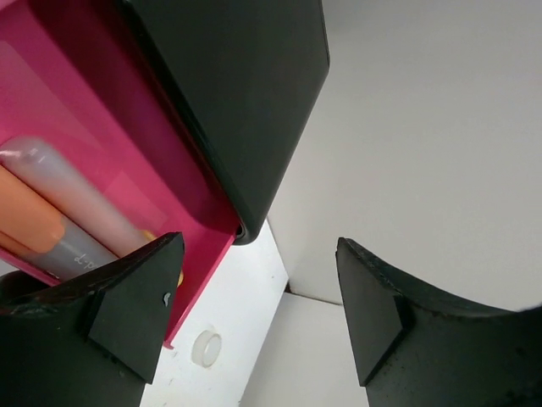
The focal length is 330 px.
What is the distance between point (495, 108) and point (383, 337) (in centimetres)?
34.7

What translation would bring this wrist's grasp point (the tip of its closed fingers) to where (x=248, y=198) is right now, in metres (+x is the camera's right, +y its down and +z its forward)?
(-0.007, -0.021, 0.051)

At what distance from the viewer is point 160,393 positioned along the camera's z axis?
0.431 metres

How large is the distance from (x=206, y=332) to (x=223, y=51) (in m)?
0.451

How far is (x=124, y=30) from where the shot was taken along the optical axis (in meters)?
0.118

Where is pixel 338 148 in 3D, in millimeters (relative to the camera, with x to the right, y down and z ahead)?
(93, -80, 460)

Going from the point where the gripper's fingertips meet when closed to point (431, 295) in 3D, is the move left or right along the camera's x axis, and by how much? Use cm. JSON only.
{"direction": "right", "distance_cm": 4.6}

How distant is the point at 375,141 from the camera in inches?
16.74

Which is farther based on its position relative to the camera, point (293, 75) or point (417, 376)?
point (293, 75)

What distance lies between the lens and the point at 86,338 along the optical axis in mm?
75

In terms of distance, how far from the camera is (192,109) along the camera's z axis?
143mm

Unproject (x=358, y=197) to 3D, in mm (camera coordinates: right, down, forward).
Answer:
(135, -13, 514)

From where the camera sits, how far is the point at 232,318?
587 mm

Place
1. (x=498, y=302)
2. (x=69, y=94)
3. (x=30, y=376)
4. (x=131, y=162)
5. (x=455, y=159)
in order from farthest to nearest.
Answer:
1. (x=498, y=302)
2. (x=455, y=159)
3. (x=131, y=162)
4. (x=69, y=94)
5. (x=30, y=376)

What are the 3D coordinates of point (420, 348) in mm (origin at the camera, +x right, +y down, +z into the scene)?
(30, 28, 66)

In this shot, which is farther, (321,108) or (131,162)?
(321,108)

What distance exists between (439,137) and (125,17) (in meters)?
0.369

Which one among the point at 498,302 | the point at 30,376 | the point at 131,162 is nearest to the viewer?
the point at 30,376

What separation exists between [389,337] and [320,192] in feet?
1.519

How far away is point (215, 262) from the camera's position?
8.59 inches

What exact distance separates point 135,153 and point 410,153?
348 mm

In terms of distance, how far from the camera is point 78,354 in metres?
0.072

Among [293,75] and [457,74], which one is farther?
[457,74]

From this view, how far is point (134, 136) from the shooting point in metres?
0.173

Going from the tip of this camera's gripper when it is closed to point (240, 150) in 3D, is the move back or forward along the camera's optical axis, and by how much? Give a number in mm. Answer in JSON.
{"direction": "forward", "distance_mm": 34}

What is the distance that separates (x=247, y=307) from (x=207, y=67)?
1.813ft

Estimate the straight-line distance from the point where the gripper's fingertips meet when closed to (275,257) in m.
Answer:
0.588
